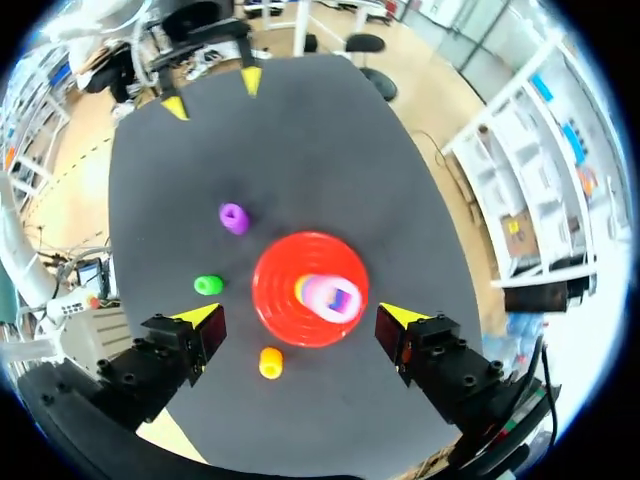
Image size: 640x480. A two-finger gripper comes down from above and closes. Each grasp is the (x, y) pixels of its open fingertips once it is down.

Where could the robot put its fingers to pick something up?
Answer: [[223, 234], [250, 210]]

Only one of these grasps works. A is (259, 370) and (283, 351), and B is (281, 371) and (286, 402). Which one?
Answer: A

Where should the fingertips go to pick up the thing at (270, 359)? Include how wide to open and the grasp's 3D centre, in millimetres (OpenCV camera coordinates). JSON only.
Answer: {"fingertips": [[253, 356], [289, 364]], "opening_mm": 52, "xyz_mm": [-52, 181, 259]}

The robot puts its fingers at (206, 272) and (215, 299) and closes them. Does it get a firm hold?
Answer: Yes

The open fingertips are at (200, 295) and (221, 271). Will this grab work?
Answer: Yes

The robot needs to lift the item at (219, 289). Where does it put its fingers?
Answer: [[211, 268], [214, 300]]

